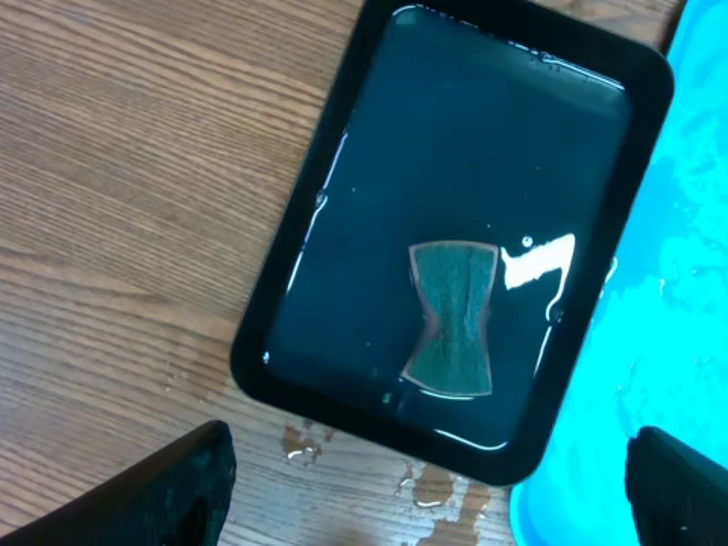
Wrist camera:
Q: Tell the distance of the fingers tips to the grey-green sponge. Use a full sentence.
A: The distance from the fingertips to the grey-green sponge is 199 mm.
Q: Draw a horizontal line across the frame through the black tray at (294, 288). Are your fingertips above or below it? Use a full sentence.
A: The fingertips appear below the black tray at (294, 288) in the frame.
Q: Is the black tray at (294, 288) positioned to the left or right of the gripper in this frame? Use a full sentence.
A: Aligning the TCP with the black tray requires a shift to the left.
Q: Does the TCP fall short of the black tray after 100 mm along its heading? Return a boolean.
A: true
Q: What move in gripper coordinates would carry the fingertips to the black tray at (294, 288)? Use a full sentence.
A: Using the gripper's own axes, the move from the fingertips to the black tray at (294, 288) is 87 mm to the left, 73 mm down and 205 mm forward.
